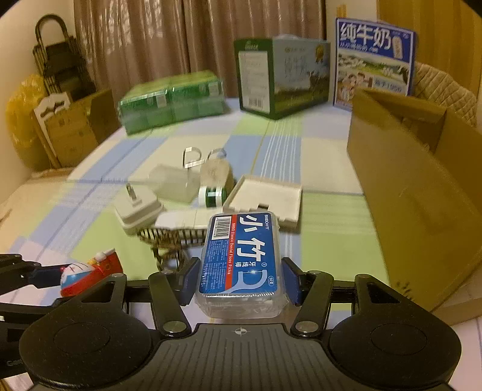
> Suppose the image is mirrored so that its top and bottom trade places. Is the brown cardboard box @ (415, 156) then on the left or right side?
right
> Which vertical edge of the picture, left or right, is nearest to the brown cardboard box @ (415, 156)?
right
